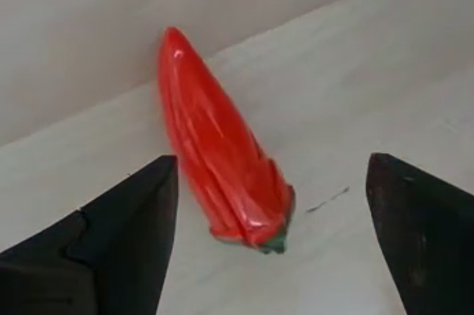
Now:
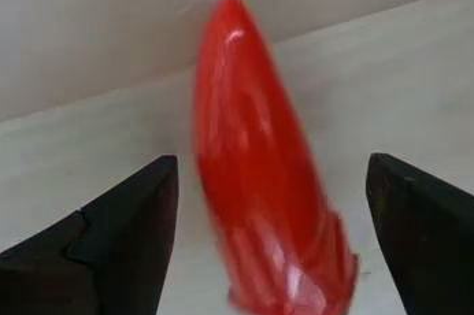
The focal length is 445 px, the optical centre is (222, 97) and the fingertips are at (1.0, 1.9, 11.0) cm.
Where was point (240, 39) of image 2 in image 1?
[181, 56]
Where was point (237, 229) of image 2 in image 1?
[206, 184]
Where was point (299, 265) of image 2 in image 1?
[250, 198]
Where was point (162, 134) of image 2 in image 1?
[142, 128]
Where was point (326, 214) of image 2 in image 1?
[263, 162]
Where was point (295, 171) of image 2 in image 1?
[237, 139]
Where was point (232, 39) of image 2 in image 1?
[176, 57]
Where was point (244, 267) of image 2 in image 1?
[215, 208]
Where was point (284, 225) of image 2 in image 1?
[234, 175]
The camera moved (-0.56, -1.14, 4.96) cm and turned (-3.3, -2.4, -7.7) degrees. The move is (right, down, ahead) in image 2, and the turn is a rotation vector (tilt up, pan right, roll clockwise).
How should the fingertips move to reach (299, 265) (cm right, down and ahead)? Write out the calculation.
Match in image 1: (250, 198)
Lens distortion: small
Without the rotation = (250, 198) rotated by (3.3, 2.4, 7.7) degrees = (256, 176)
Disparity in y = 176 - 265 = -89 px
Pixels from centre = 176 - 97 = 79 px
Depth = (focal length × move down - pixels from centre × move ahead) / disparity = (445 × (-1.14) - 79 × 4.96) / (-89) = (-507.3 - 391.84) / (-89) = -899.14 / (-89) = 10.1 cm
Right of the camera = (x - centre x) × depth / focal length = (299 - 222) × 10.1 / 445 = 1.7 cm
Down from the camera = (y - centre y) × depth / focal length = (265 - 97) × 10.1 / 445 = 3.8 cm
From the fingertips = (right, down, depth) - fingertips = (1.7, 3.8, 10.1) - (1.0, 1.9, 11.0) = (0.7, 1.9, -0.9) cm
Is that point where the fingertips would close? maybe
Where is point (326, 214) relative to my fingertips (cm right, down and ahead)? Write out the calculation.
Match in image 1: (263, 162)
Lens distortion: small
Without the rotation = (263, 162) rotated by (3.3, 2.4, 7.7) degrees = (274, 142)
Disparity in y = 142 - 214 = -72 px
Pixels from centre = 142 - 97 = 45 px
Depth = (focal length × move down - pixels from centre × move ahead) / disparity = (445 × (-1.14) - 45 × 4.96) / (-72) = (-507.3 - 223.2) / (-72) = -730.5 / (-72) = 10.1 cm
Right of the camera = (x - centre x) × depth / focal length = (326 - 222) × 10.1 / 445 = 2.4 cm
Down from the camera = (y - centre y) × depth / focal length = (214 - 97) × 10.1 / 445 = 2.7 cm
From the fingertips = (right, down, depth) - fingertips = (2.4, 2.7, 10.1) - (1.0, 1.9, 11.0) = (1.4, 0.8, -0.9) cm
Is that point where the fingertips would close? yes
